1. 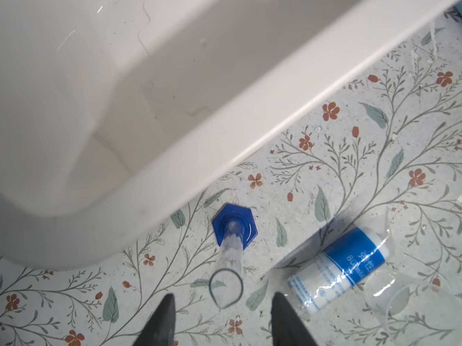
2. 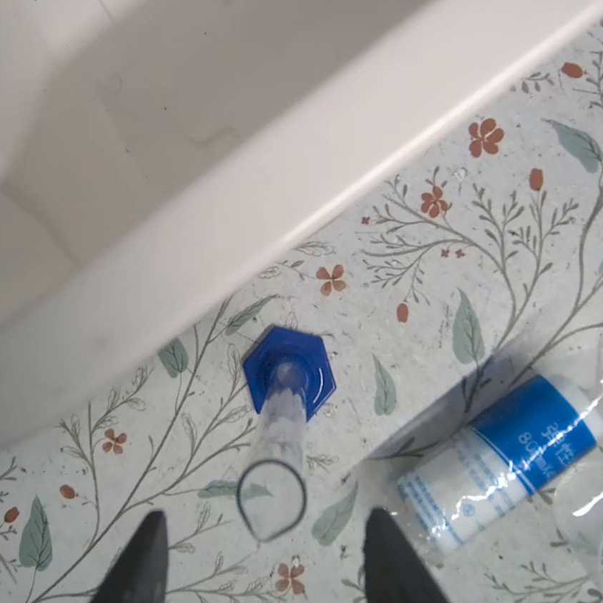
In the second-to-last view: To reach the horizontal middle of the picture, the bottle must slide left.
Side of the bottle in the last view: right.
